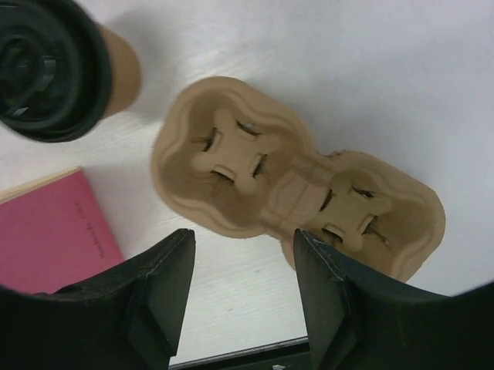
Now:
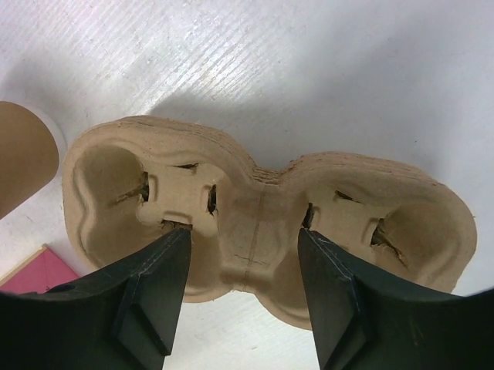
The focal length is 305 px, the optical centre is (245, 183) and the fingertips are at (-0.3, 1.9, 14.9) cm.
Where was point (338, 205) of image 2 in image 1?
[350, 196]
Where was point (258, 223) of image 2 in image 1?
[307, 184]
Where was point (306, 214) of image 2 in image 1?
[327, 196]
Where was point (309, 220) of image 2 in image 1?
[327, 201]
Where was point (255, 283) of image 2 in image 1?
[282, 233]
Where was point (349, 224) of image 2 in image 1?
[352, 214]
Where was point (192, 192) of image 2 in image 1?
[246, 155]
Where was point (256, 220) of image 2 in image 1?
[307, 181]
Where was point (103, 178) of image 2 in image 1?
[196, 118]
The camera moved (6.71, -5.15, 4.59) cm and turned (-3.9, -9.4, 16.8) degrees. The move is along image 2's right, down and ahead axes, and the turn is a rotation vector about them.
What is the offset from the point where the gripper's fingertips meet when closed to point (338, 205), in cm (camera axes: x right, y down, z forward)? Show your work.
Match in image 1: (350, 196)
Lens distortion: small
Without the rotation = (350, 196) rotated by (3.9, 9.4, -16.8) degrees = (406, 135)
Parallax in y = 135 − 205 = -70 px
Pixels from centre = 135 − 183 = -48 px
Depth = (focal length × move down − pixels from centre × move ahead) / parallax = (305 × (-5.15) − (-48) × 4.59) / (-70) = (-1570.75 − (-220.32)) / (-70) = -1350.43 / (-70) = 19.3 cm
Right of the camera = (x − centre x) × depth / focal length = (338 − 245) × 19.3 / 305 = 5.9 cm
Down from the camera = (y − centre y) × depth / focal length = (205 − 183) × 19.3 / 305 = 1.4 cm
From the fingertips = (right, down, depth) − fingertips = (5.9, 1.4, 19.3) − (-0.3, 1.9, 14.9) = (6.2, -0.5, 4.4) cm
Between the fingers? no
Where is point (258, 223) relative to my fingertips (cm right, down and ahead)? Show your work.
Match in image 1: (307, 184)
Lens distortion: small
Without the rotation = (307, 184) rotated by (3.9, 9.4, -16.8) degrees = (355, 137)
Parallax in x = 355 − 258 = 97 px
Pixels from centre = 355 − 245 = 110 px
Depth = (focal length × move right − pixels from centre × move ahead) / parallax = (305 × 6.71 − 110 × 4.59) / 97 = (2046.55 − 504.9) / 97 = 1541.65 / 97 = 15.9 cm
Right of the camera = (x − centre x) × depth / focal length = (258 − 245) × 15.9 / 305 = 0.7 cm
Down from the camera = (y − centre y) × depth / focal length = (223 − 183) × 15.9 / 305 = 2.1 cm
From the fingertips = (right, down, depth) − fingertips = (0.7, 2.1, 15.9) − (-0.3, 1.9, 14.9) = (1.0, 0.2, 1.0) cm
Between the fingers? yes
